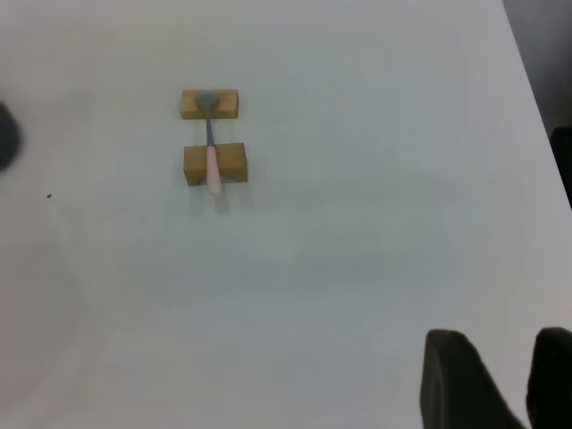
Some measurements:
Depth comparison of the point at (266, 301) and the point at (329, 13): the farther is the point at (329, 13).
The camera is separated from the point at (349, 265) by fifty-two centimetres.
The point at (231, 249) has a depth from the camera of fifty-three centimetres.
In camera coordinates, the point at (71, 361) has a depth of forty-seven centimetres.
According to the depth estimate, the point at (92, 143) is fifty-nine centimetres from the camera.
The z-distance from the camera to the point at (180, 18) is sixty-nine centimetres.
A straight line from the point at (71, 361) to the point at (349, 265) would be twenty-six centimetres long.
